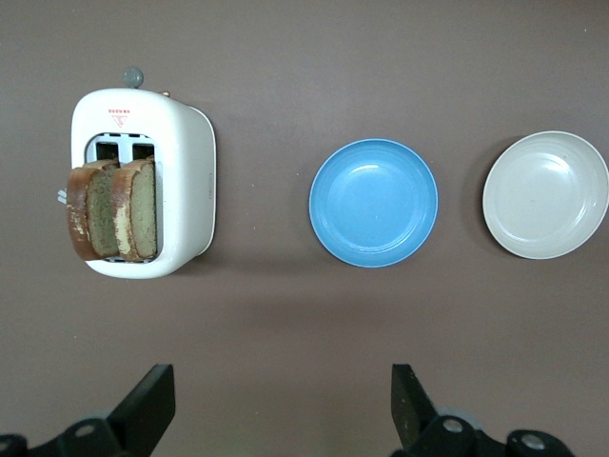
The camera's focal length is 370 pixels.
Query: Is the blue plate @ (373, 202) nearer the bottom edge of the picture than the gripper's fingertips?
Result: No.
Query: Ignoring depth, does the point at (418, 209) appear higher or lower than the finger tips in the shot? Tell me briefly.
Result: In the shot, the point at (418, 209) appears higher than the finger tips.
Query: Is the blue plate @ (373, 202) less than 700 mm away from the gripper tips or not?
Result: yes
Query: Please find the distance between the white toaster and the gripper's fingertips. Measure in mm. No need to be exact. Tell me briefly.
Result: Around 331 mm, I'd say.
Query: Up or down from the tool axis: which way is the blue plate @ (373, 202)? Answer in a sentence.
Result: Shift up.
